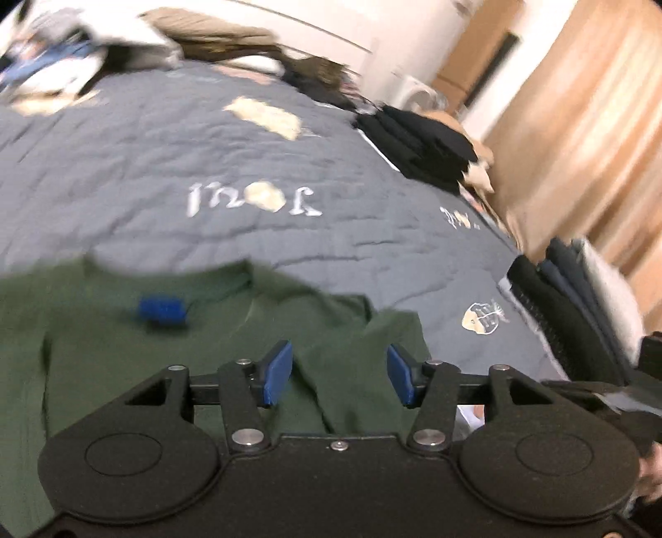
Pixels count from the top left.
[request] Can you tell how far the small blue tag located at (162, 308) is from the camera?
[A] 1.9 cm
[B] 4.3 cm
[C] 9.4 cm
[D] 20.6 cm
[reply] [D] 20.6 cm
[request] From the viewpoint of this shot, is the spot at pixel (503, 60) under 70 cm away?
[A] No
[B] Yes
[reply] [A] No
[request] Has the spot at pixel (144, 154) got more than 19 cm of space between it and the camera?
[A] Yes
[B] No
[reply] [A] Yes
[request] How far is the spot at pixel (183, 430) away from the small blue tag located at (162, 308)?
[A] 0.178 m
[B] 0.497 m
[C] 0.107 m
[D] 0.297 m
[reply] [A] 0.178 m
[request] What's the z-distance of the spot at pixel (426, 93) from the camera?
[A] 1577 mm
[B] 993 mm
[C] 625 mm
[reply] [A] 1577 mm
